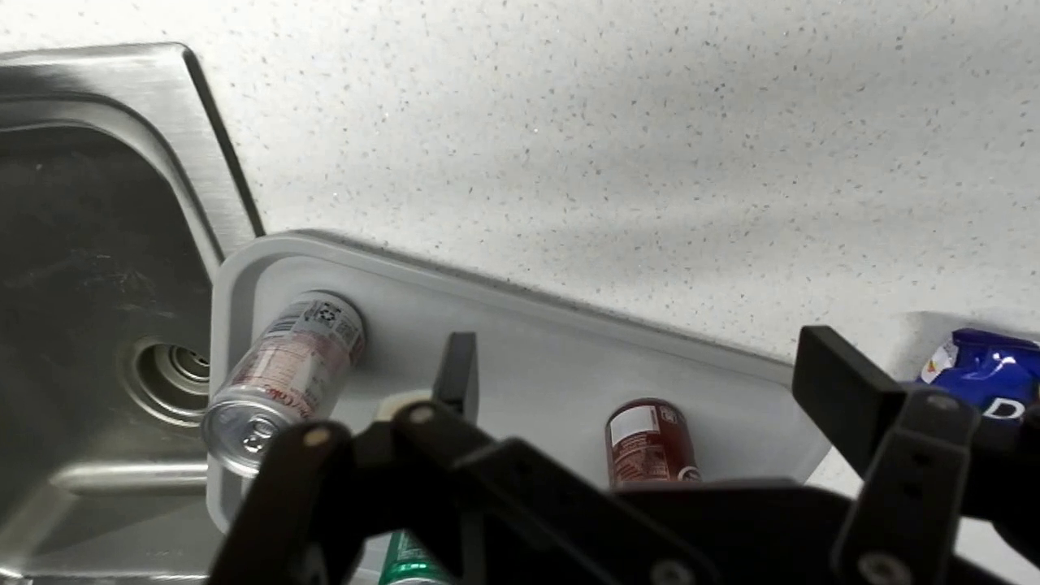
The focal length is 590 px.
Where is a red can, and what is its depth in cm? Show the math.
Pixel: (647, 443)
Edges: (606, 444), (690, 438)
Size in the image = √((690 - 606)² + (444 - 438)²) = 84 px
Real size ≈ 5.4 cm
Distance = focal length × real size / size in the image = 590 × 5.4 / 84 = 37.9 cm
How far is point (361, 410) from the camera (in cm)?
42.5
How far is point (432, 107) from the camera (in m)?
0.321
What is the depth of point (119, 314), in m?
0.568
